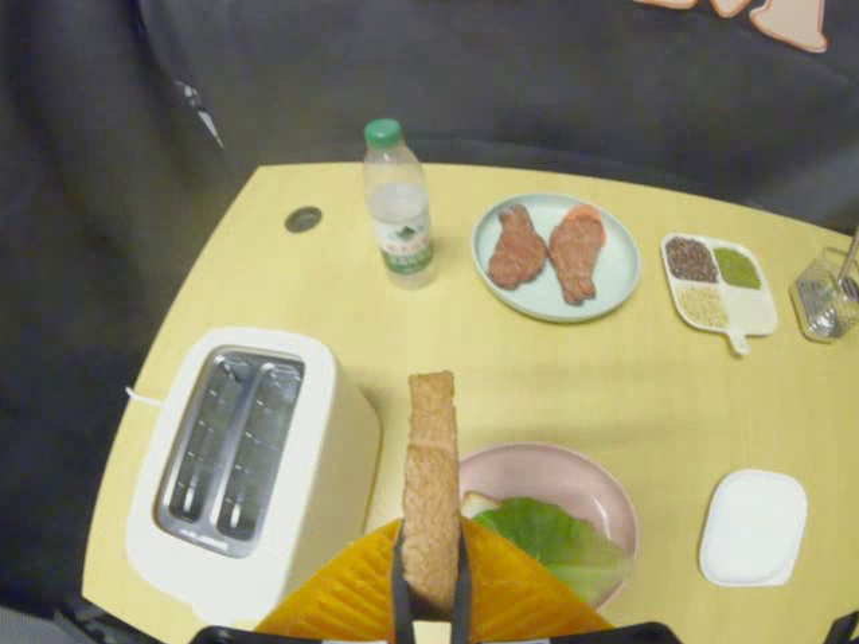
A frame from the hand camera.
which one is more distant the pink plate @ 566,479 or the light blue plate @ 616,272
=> light blue plate
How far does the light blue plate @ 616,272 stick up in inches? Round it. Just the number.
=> 1
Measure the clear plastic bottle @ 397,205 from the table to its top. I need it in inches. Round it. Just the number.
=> 9
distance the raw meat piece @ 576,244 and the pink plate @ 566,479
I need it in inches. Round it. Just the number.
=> 13
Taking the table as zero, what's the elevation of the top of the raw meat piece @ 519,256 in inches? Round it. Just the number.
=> 1
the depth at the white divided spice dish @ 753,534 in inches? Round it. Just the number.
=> 13
